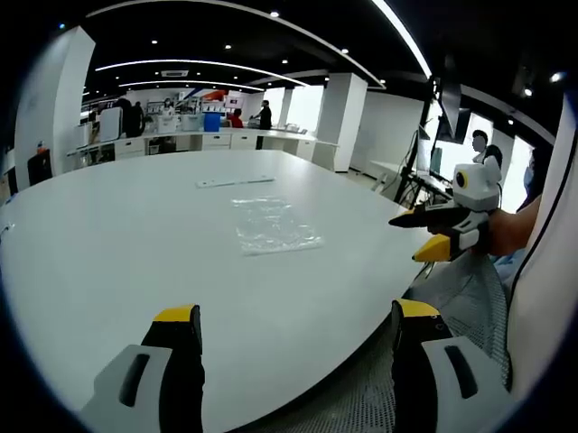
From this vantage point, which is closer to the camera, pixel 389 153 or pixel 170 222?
pixel 170 222

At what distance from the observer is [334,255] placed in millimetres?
373

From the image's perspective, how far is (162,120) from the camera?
165.8 cm

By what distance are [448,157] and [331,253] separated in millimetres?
1724

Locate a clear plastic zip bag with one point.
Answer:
[272,225]

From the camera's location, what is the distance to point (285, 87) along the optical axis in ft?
17.854

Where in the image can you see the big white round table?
(117, 234)

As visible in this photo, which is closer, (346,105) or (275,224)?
(275,224)

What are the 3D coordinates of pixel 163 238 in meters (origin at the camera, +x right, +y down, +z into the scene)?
(-0.254, 0.041, 0.305)

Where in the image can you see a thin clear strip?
[235,181]

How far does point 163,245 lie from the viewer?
0.289 meters

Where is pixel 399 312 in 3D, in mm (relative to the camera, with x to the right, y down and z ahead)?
(57, 52, 84)

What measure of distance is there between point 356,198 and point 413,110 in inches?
181.72

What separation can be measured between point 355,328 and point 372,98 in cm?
549.7

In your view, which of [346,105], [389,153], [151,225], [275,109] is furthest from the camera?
[275,109]

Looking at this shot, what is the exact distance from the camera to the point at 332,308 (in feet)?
0.843

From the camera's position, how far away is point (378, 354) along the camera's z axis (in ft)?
0.620

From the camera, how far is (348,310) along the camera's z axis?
256mm

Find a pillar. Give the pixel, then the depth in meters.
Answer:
[348,122], 3.808 meters

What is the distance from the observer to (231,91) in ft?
18.224

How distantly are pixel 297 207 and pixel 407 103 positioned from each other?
4987 mm
